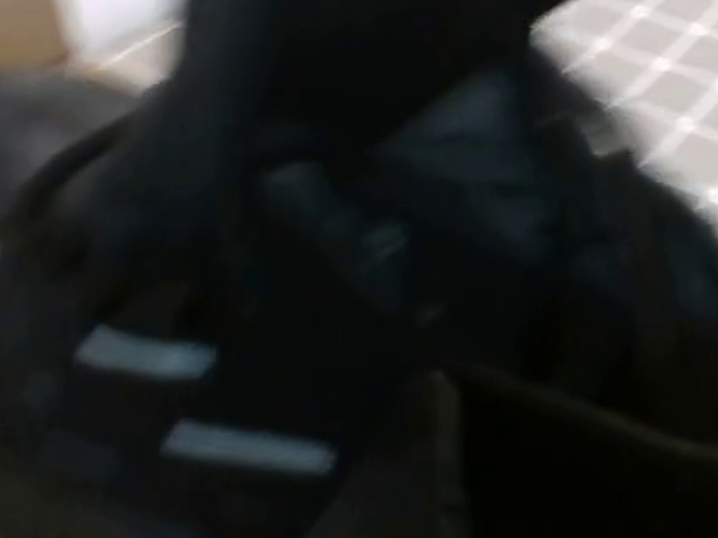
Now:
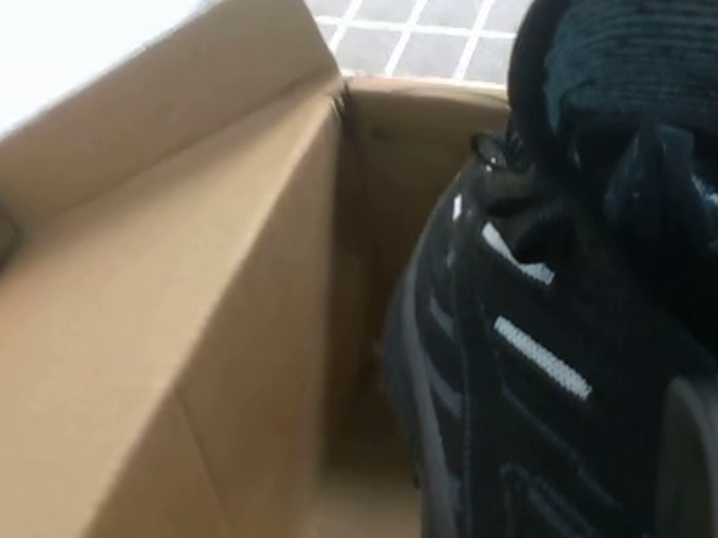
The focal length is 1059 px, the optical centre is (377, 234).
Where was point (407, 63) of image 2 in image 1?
hidden
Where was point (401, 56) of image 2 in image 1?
hidden
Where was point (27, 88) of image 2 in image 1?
hidden
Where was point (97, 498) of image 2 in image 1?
out of view
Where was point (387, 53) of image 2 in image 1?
hidden
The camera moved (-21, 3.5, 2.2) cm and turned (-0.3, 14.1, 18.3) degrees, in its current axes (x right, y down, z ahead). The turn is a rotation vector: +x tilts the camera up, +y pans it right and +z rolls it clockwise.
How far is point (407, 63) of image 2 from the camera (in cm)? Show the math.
Match in image 1: hidden, so can't triangulate
Depth by eye ≈ 58.8 cm
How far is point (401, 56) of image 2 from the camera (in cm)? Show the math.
Match in image 1: hidden, so can't triangulate
Depth by eye ≈ 59.3 cm
